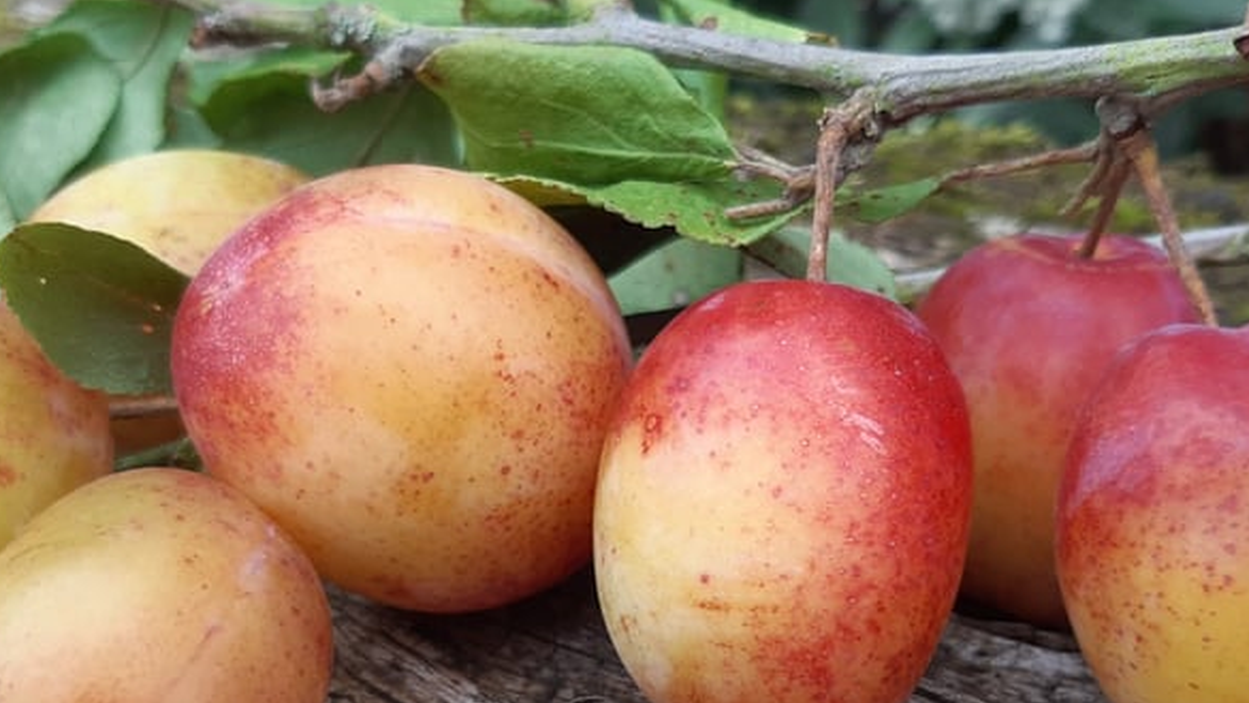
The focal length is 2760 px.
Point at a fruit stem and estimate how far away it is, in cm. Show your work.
Pixel: (1168, 223)
Endpoints: (1134, 133), (1211, 325)
Apparent span = sqrt((1211 - 1134)^2 + (325 - 133)^2) = 207 px
Physical span: about 1.9 cm
Distance from the camera = focal length * physical span / apparent span = 2760 * 1.9 / 207 = 25.3 cm
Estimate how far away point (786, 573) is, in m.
0.235
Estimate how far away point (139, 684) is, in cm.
23.4
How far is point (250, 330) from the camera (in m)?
0.247
